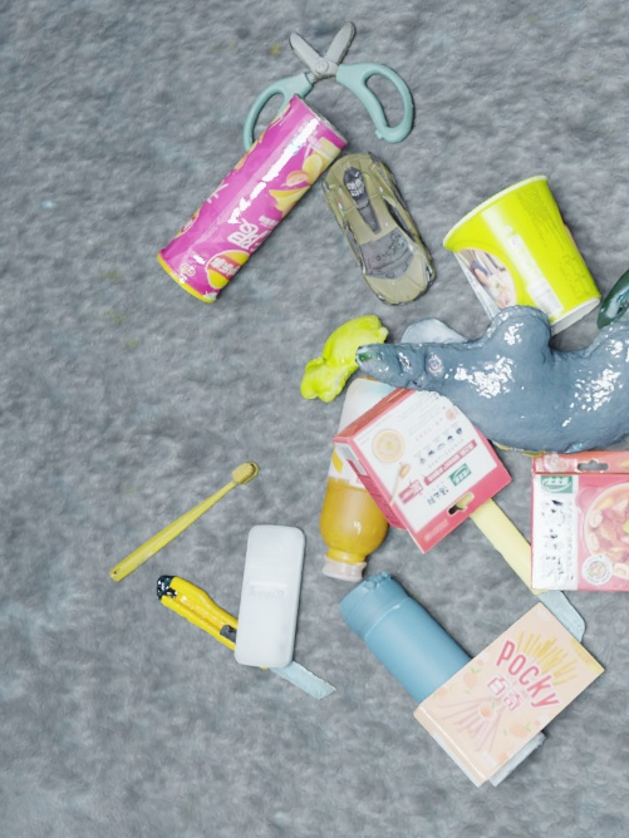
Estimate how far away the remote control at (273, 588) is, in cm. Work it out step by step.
Edges: (278, 525), (261, 668)
True size across the view ≈ 13.9 cm
Size in the image = √((278 - 261)² + (668 - 525)²) = 144 px
Focal length ≈ 1150 px
Distance from the camera = focal length · true size / size in the image = 1150 · 13.9 / 144 = 111.0 cm
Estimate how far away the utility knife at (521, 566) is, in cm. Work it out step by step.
Edges: (479, 506), (585, 634)
True size across the view ≈ 15.2 cm
Size in the image = √((585 - 479)² + (634 - 506)²) = 166 px
Distance from the camera = focal length · true size / size in the image = 1150 · 15.2 / 166 = 105.3 cm
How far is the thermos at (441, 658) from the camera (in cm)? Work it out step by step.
Edges: (356, 585), (521, 764)
True size across the view ≈ 22.1 cm
Size in the image = √((521 - 356)² + (764 - 585)²) = 243 px
Distance from the camera = focal length · true size / size in the image = 1150 · 22.1 / 243 = 104.6 cm
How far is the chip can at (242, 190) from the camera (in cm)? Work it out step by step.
Edges: (324, 117), (180, 286)
True size across the view ≈ 21.6 cm
Size in the image = √((324 - 180)² + (286 - 117)²) = 222 px
Distance from the camera = focal length · true size / size in the image = 1150 · 21.6 / 222 = 111.9 cm
